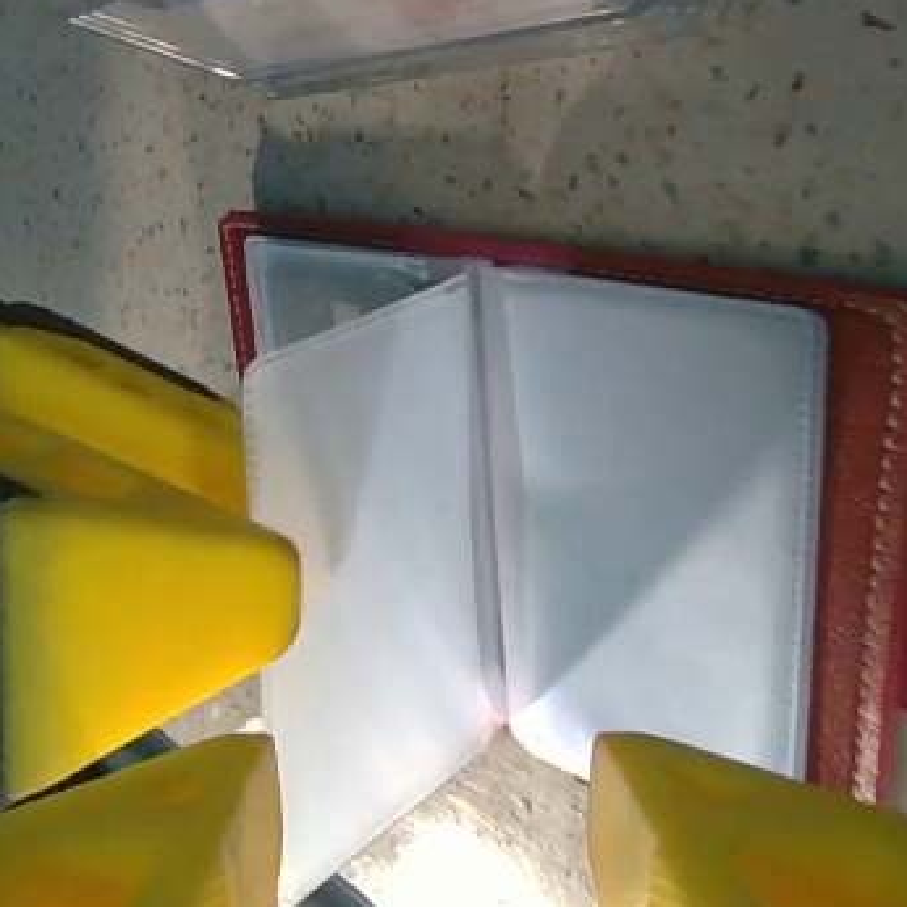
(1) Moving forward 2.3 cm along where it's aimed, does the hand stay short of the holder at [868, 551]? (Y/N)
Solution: Y
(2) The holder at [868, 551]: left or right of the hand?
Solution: I'm going with right.
